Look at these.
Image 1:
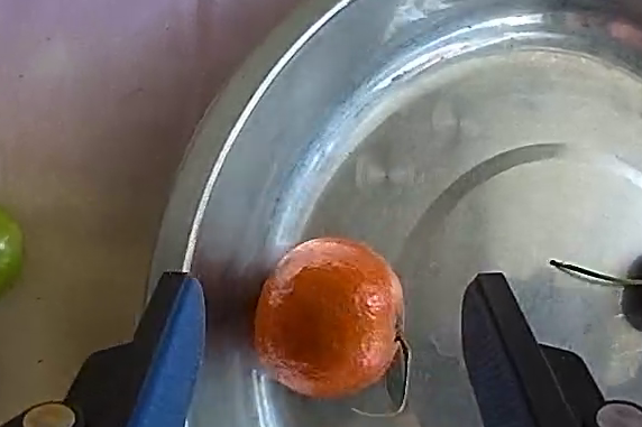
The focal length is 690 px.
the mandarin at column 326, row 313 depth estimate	14 cm
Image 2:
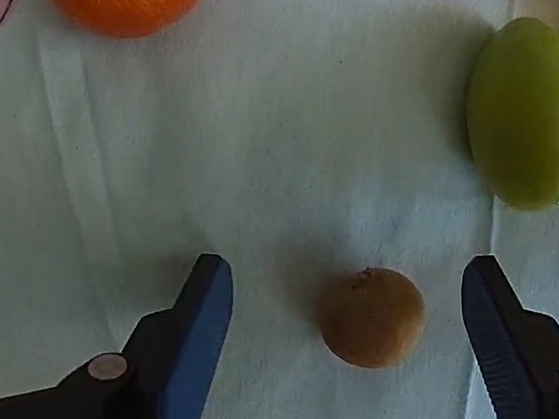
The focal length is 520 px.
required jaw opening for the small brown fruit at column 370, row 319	3 cm
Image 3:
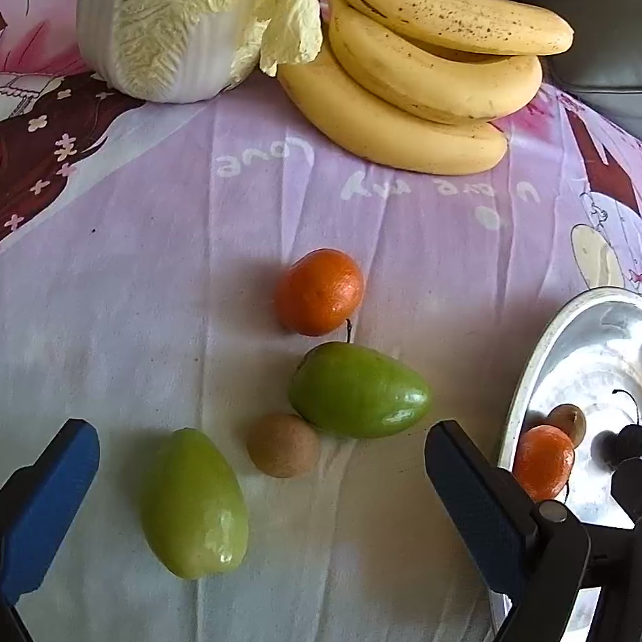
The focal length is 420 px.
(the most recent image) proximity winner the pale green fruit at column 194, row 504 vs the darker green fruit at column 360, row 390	the pale green fruit
